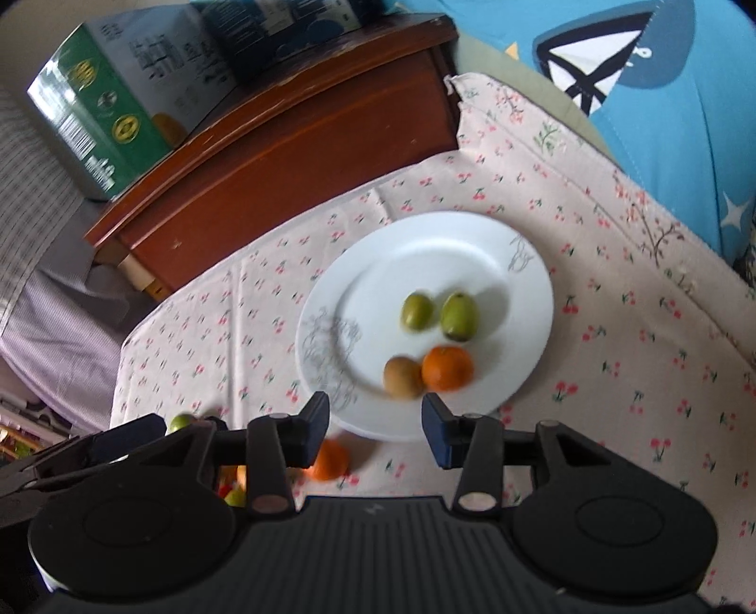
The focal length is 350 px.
Query: Teleop here, how wide is the small orange seen at (447, 365) so I can set the jaws, in centimeters? Number only.
Result: 3.3
Query: Determine whether the small brown kiwi-like fruit seen at (402, 378) is narrower than 1.2 centimeters. Answer yes or no.
Result: no
